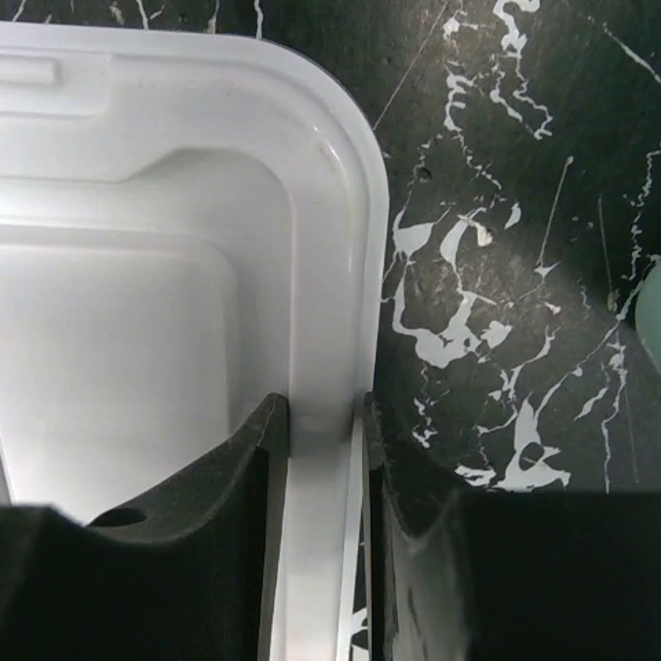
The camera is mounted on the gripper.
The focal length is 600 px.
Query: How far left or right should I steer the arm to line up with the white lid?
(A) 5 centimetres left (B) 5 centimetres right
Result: A
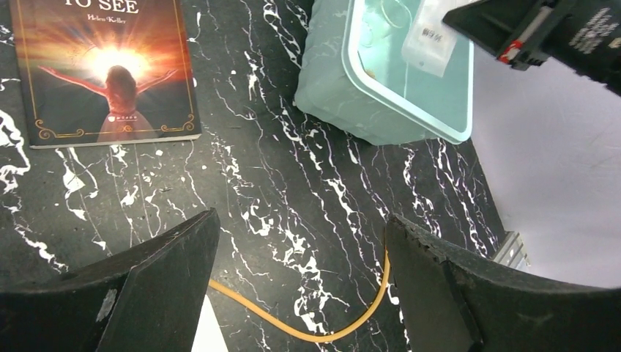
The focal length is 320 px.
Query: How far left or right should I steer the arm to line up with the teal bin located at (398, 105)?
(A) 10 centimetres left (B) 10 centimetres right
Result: B
